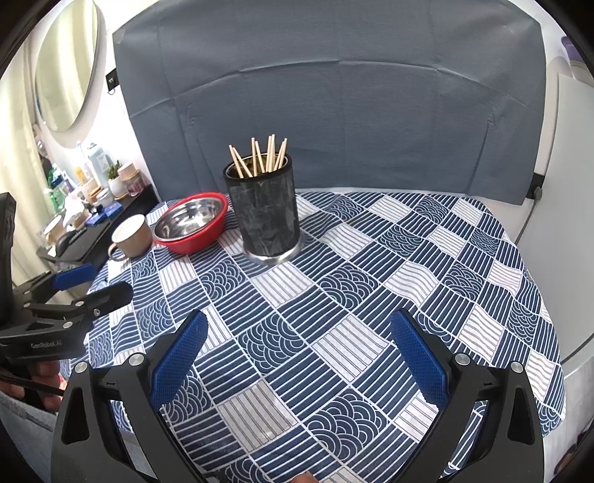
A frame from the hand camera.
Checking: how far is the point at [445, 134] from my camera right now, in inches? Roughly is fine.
15 in
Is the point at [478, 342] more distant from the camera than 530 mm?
no
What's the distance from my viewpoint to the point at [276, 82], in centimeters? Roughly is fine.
38 cm
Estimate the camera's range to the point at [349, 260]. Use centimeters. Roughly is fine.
38 cm
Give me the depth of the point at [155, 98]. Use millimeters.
414 mm
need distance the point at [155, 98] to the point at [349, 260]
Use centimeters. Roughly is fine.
61 cm
